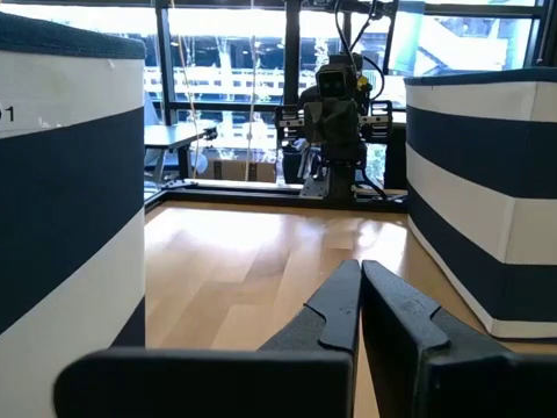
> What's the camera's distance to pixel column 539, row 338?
Roughly 37.1 cm
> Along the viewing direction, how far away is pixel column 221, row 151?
Roughly 353.4 cm
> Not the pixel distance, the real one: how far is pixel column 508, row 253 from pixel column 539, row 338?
Roughly 11.8 cm
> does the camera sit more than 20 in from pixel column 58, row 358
No
